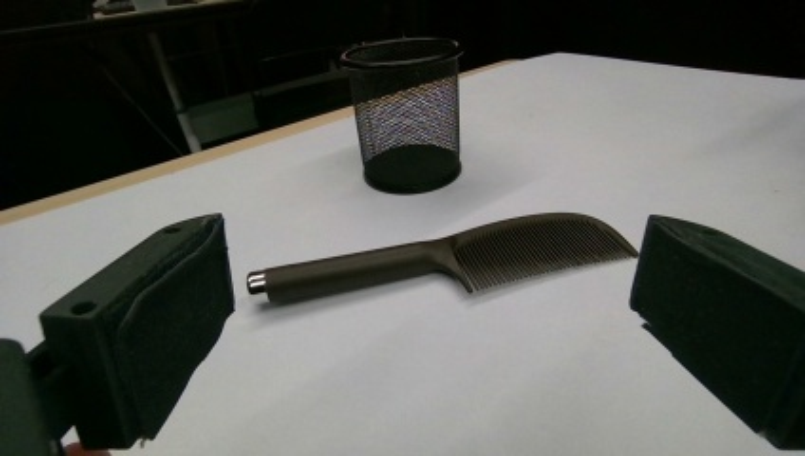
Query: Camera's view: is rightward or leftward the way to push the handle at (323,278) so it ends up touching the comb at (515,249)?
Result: rightward
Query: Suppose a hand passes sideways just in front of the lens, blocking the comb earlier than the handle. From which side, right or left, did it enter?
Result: right
